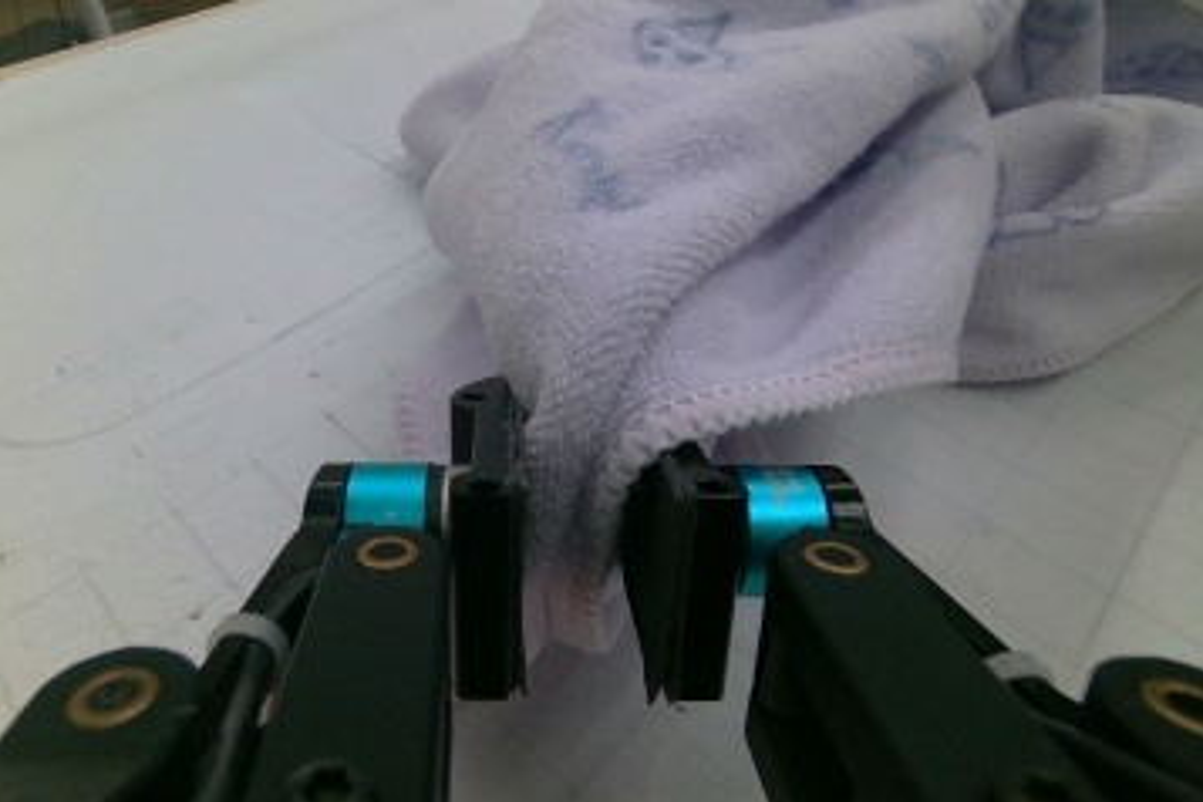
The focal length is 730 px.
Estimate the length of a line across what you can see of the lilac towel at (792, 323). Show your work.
True size: about 17.2 cm
Endpoints: (453, 323), (1140, 323)
Size in the image = 1140 - 453 = 687 px
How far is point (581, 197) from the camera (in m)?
0.10
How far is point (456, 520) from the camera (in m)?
0.07
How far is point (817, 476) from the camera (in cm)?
8.1
